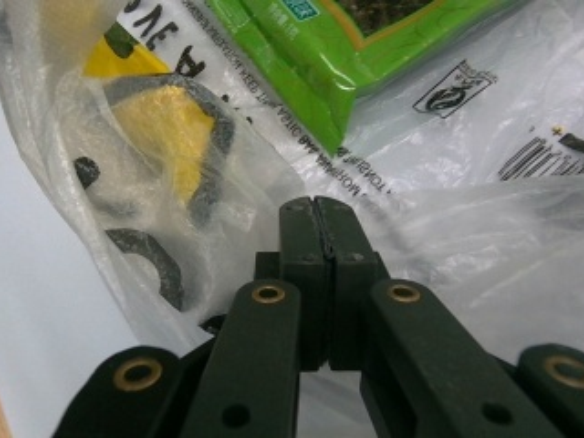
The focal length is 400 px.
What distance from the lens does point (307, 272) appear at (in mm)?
75

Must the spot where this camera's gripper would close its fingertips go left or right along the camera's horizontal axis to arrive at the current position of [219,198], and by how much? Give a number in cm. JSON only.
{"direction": "left", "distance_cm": 2.6}

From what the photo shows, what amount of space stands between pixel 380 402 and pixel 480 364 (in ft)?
0.074

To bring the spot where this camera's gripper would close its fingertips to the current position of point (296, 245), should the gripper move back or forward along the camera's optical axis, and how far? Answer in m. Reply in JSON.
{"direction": "back", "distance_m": 0.032}

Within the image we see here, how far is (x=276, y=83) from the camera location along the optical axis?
0.127 meters

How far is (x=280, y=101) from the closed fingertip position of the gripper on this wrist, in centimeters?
4.9

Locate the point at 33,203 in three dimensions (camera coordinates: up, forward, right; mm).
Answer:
(5, 138, -91)

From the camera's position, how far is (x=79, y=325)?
117 mm

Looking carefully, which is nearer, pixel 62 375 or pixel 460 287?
pixel 460 287

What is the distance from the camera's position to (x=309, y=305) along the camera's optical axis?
77 millimetres

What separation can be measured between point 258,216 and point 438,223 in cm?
5.0

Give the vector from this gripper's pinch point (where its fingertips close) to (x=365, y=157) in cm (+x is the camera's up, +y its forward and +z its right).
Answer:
(2.5, 0.7, 1.4)

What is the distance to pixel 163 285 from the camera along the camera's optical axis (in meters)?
0.094

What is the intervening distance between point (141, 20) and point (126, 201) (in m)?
0.098

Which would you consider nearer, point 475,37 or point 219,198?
point 219,198

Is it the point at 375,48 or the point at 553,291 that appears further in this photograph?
the point at 375,48

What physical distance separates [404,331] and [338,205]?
0.055 metres

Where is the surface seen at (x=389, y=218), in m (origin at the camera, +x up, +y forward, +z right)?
(0.000, 0.111, 0.027)

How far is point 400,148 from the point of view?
0.119m

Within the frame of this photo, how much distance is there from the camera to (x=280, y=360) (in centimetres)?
5.5

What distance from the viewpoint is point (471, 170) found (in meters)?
0.113

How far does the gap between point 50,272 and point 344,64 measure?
11.1 cm

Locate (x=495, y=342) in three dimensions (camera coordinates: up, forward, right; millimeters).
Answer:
(-26, 85, 44)

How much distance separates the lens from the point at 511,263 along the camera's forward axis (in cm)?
9.9

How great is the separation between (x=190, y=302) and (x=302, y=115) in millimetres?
65
